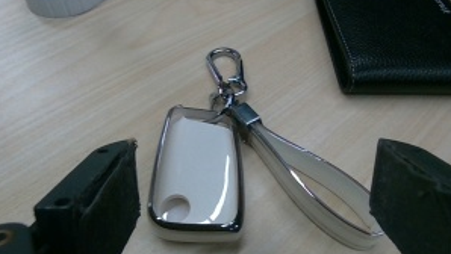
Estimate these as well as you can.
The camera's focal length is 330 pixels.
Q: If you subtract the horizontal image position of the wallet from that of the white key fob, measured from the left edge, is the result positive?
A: No.
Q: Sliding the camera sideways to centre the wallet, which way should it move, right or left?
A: Right.
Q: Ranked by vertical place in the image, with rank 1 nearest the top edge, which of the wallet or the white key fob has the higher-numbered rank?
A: The white key fob.
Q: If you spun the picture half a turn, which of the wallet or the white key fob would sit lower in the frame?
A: The wallet.
